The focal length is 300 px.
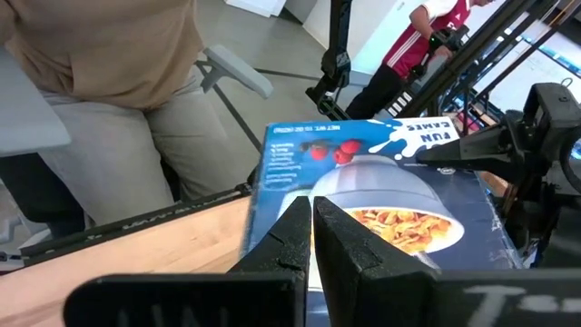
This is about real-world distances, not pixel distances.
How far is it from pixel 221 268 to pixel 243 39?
10.404ft

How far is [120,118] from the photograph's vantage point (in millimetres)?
628

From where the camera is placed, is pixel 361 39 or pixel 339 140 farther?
pixel 361 39

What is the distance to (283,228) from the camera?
79mm

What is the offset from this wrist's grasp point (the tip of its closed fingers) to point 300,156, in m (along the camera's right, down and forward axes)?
(0.000, -0.024, 0.163)

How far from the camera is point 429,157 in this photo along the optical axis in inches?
10.28

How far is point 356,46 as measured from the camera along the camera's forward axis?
3967mm

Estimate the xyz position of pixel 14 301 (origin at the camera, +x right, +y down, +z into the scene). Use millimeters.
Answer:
(-237, 120, 255)

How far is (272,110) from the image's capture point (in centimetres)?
242.0

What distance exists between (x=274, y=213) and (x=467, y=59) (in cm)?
66.5

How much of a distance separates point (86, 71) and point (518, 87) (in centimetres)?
384.3

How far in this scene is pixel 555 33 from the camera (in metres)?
2.86

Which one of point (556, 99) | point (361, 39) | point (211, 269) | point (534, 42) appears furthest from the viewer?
point (361, 39)

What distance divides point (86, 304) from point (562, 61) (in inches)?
161.55

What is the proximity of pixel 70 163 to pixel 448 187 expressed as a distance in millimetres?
641

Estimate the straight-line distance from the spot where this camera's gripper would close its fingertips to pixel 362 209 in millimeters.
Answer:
135

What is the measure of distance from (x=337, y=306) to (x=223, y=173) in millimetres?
738

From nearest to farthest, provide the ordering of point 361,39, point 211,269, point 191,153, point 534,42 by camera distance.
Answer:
point 211,269 → point 191,153 → point 534,42 → point 361,39

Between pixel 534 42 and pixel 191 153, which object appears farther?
pixel 534 42

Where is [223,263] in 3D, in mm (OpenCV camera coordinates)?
(-84, 131, 382)

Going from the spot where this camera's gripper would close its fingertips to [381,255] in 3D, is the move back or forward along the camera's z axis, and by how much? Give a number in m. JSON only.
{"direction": "back", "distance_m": 0.045}

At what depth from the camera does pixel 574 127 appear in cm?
20.4

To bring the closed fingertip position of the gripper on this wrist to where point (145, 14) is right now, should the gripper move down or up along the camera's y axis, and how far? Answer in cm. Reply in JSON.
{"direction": "up", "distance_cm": 27.6}

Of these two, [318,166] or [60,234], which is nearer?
[318,166]

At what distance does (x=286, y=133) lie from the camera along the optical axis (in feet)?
0.96

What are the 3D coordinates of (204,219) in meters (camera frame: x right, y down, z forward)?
(-0.117, 0.079, 0.411)

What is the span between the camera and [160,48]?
579 millimetres
